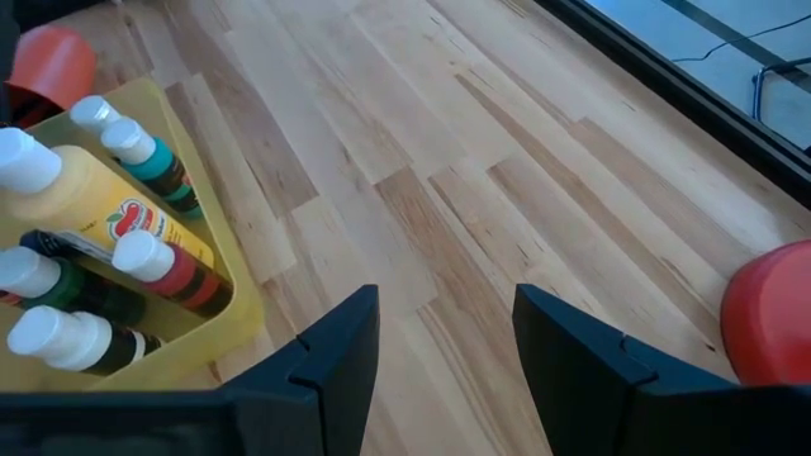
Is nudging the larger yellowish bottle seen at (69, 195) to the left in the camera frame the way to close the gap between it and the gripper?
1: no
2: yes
1

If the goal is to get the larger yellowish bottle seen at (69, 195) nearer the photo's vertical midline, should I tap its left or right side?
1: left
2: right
1

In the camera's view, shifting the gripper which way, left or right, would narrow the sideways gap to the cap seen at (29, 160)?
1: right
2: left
2

